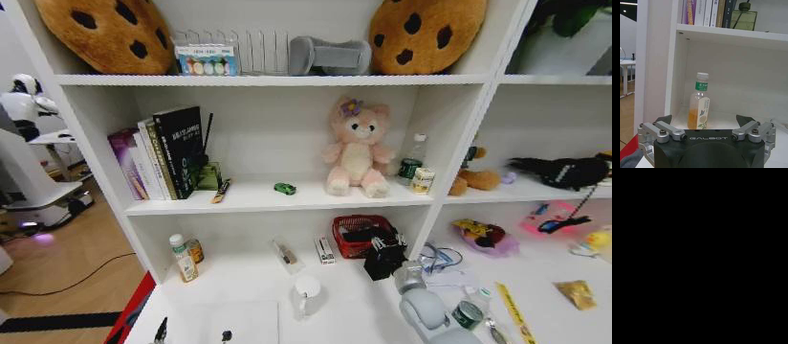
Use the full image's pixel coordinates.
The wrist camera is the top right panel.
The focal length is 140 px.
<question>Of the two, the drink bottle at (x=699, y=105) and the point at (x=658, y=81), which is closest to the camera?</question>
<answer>the drink bottle at (x=699, y=105)</answer>
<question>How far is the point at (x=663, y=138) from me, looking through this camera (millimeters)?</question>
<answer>117 millimeters</answer>
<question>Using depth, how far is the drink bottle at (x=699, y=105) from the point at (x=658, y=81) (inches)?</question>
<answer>13.6 inches</answer>
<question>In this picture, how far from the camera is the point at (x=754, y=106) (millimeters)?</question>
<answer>682 millimeters</answer>
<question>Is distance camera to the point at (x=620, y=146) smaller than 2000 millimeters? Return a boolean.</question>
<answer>true</answer>
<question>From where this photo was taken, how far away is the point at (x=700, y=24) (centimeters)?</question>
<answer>45.8 centimeters</answer>
